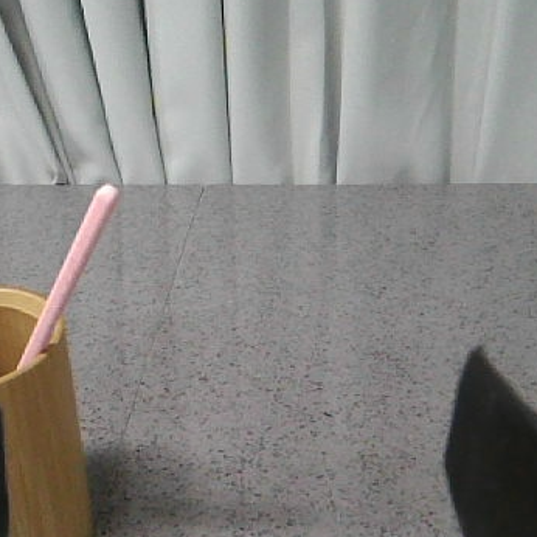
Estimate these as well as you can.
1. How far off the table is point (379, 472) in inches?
0.0 in
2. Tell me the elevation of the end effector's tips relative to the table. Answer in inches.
9.2 in
